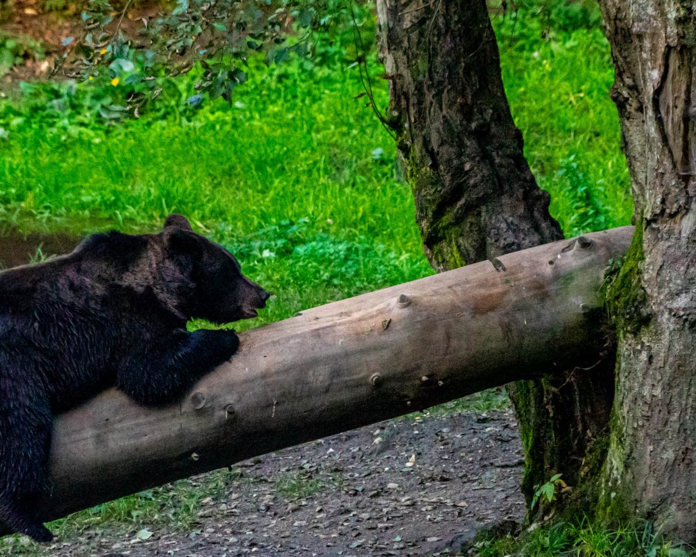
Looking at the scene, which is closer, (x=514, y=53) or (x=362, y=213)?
(x=362, y=213)

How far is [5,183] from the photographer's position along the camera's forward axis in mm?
19902

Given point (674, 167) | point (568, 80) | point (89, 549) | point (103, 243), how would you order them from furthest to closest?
point (568, 80) > point (89, 549) > point (103, 243) > point (674, 167)

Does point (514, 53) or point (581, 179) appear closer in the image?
point (581, 179)

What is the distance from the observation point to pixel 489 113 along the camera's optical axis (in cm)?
896

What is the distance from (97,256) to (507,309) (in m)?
1.58

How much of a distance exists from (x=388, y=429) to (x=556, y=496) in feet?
13.5

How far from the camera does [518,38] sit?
76.8 feet

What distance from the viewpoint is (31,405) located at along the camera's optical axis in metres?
6.76

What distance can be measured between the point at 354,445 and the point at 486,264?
4.63 meters

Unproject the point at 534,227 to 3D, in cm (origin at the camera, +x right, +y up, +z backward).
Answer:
(80, 22, -888)

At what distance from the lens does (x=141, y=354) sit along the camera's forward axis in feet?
23.4

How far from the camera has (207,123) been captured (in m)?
22.3

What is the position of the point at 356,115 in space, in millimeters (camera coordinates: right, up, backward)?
(84, 1690, -21286)

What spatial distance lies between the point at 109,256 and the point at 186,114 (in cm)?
1557

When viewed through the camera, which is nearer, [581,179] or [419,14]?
[419,14]

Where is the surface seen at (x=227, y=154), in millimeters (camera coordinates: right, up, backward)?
(-1190, 1216, -20259)

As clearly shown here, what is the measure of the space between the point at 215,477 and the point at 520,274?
182 inches

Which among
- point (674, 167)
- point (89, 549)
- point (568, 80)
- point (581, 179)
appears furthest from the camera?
point (568, 80)

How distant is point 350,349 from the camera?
7088mm

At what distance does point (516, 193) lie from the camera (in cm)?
894

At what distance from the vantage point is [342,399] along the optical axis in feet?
23.3

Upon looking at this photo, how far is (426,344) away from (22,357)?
1.39m
